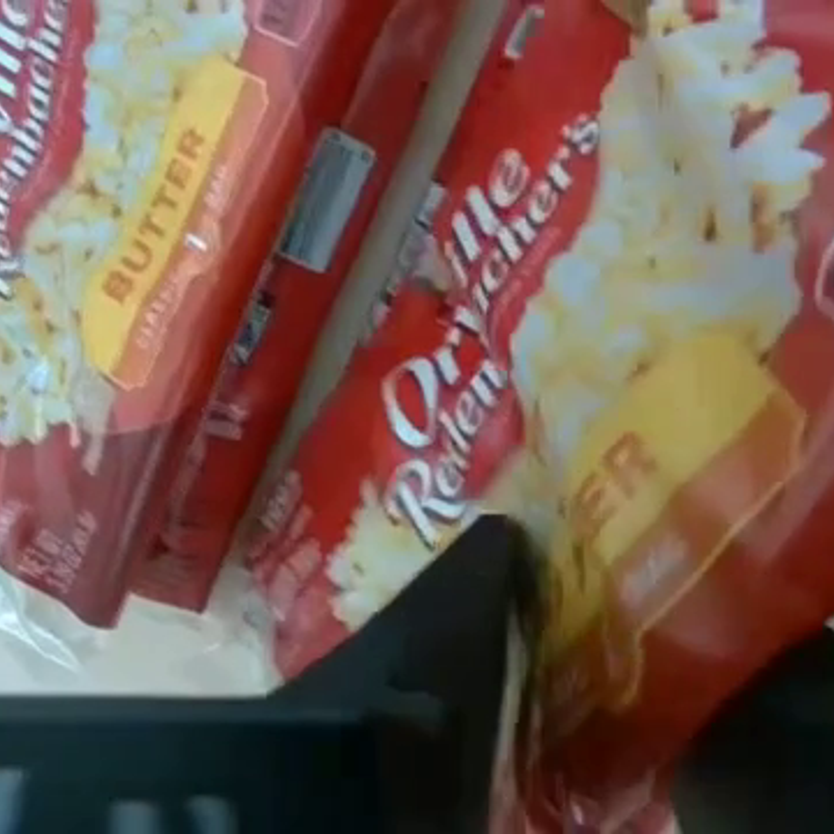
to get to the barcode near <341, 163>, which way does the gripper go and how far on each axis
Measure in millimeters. left 36 mm / up 52 mm / forward 38 mm
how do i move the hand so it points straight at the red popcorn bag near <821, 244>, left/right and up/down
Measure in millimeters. right 18 mm / up 47 mm
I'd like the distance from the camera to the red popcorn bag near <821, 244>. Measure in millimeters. 65 mm
